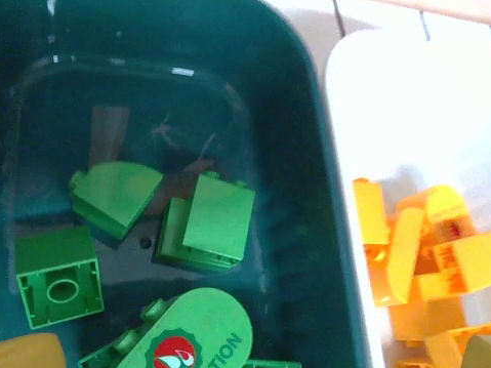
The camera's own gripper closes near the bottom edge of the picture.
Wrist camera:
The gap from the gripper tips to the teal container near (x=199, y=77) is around 7.8 inches.
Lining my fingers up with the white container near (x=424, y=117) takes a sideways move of 5.0 inches to the right.
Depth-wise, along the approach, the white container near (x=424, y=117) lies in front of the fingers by 9.6 inches.
